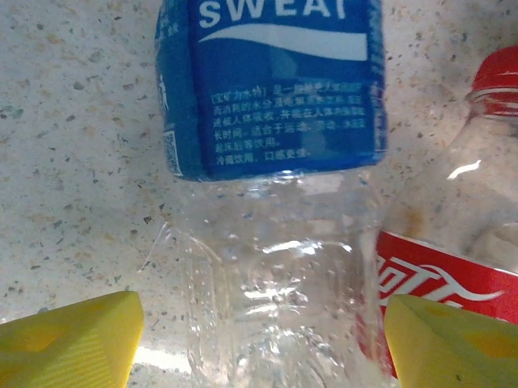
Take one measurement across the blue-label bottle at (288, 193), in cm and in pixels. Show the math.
True size ≈ 8.7 cm
Edge pixels: (181, 193), (375, 193)
Size in the image = 375 − 181 = 194 px
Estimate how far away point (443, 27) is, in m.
0.146
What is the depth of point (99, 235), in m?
0.115
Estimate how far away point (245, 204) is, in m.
0.126
